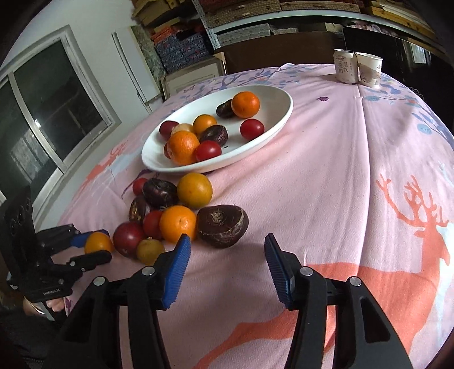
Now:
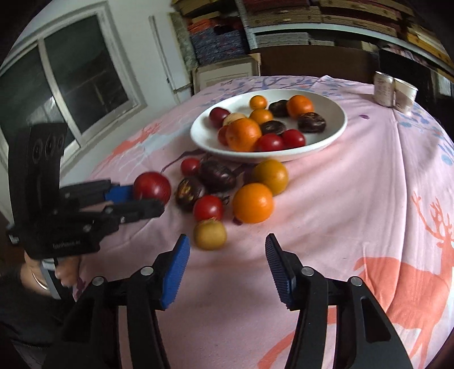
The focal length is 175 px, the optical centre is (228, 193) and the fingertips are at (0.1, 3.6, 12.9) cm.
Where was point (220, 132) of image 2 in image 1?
[164, 147]
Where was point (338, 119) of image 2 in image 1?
[283, 109]
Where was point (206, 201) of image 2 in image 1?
[150, 219]
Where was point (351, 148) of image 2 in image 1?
[302, 136]
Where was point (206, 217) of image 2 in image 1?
[149, 235]
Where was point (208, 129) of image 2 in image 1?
[160, 143]
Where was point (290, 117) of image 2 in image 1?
[236, 116]
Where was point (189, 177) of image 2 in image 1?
[139, 197]
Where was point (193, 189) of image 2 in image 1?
[139, 210]
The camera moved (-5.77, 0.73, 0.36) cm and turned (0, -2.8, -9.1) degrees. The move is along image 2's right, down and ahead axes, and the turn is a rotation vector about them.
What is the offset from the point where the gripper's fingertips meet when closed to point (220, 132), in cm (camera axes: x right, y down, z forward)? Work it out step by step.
Match in image 1: (164, 147)
Lens distortion: too large to triangulate
Depth by eye ≈ 24.6 cm
Right of the camera ≈ -1.2 cm
Down from the camera ≈ -9.0 cm
From the fingertips = (right, down, depth) − fingertips = (-1.2, -9.0, 24.6) − (0.1, 3.6, 12.9) = (-1.3, -12.6, 11.7) cm
Between the fingers? no
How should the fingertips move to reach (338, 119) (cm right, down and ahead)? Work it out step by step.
Match in image 1: (283, 109)
Lens distortion: too large to triangulate
Depth by eye ≈ 20.7 cm
Right of the camera ≈ 16.6 cm
Down from the camera ≈ -11.1 cm
From the fingertips = (right, down, depth) − fingertips = (16.6, -11.1, 20.7) − (0.1, 3.6, 12.9) = (16.5, -14.7, 7.8) cm
Between the fingers? no
